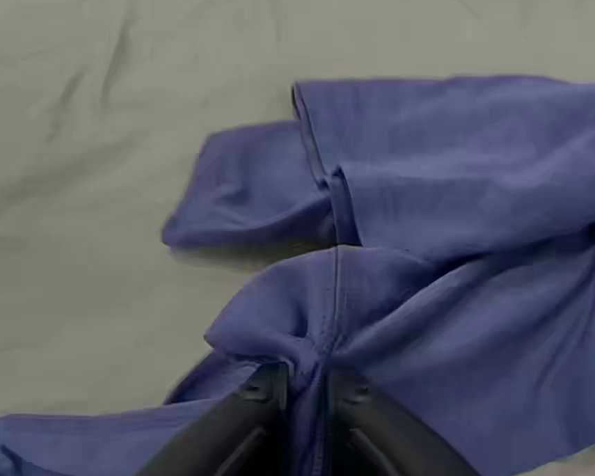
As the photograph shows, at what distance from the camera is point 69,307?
0.531 feet

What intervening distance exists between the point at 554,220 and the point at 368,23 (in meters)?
0.225

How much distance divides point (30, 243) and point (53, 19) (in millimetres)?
296

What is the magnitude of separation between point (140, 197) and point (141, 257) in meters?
0.035

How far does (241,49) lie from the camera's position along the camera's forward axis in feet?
0.878

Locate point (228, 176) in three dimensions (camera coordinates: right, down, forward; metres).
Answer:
(-0.032, -0.028, 0.177)

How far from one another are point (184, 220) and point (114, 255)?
3.8 cm

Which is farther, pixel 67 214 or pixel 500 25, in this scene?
pixel 500 25

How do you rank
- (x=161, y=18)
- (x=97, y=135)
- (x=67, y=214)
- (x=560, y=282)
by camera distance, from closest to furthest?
(x=560, y=282), (x=67, y=214), (x=97, y=135), (x=161, y=18)

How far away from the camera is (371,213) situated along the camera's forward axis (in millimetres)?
139

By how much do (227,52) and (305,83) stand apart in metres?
0.083

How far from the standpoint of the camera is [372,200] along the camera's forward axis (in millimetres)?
140

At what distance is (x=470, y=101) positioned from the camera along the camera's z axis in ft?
0.700

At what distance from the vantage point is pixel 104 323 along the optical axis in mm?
159

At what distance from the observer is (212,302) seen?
0.543 ft

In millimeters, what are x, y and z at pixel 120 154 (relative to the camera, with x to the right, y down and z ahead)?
(-103, -46, 211)

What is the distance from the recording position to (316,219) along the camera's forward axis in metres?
0.146

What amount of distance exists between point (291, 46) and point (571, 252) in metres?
0.230

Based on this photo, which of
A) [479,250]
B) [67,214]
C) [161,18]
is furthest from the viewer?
[161,18]

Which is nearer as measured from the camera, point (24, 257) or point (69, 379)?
point (69, 379)

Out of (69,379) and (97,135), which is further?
(97,135)

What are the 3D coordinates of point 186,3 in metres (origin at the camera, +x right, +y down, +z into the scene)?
(-0.107, -0.216, 0.316)

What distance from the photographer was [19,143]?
0.219m
